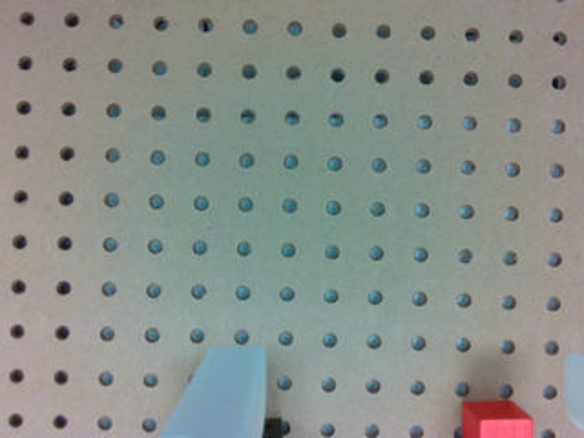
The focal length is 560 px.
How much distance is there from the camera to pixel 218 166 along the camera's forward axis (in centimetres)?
32.2

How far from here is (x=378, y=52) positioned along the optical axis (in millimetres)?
323

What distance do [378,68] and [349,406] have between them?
0.195m

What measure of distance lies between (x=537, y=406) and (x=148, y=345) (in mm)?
226

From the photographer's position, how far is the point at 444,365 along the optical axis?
0.324m

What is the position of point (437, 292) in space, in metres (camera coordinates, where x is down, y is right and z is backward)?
(0.043, 0.083, -0.323)

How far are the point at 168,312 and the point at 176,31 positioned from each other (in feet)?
0.528

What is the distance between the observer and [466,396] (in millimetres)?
324

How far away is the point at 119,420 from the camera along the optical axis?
1.057 ft

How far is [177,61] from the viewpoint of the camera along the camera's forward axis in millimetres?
322

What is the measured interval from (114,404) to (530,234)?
25.7 cm

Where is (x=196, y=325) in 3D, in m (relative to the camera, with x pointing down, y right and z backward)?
(0.062, -0.056, -0.322)

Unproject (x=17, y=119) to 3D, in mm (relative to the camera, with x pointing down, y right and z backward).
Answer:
(-56, -157, -322)

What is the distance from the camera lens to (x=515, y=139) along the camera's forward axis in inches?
12.75

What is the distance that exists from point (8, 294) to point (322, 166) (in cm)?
19.3

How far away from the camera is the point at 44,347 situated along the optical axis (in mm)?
322

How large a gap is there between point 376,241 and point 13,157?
21.3 centimetres

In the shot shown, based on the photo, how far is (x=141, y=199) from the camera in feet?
1.056
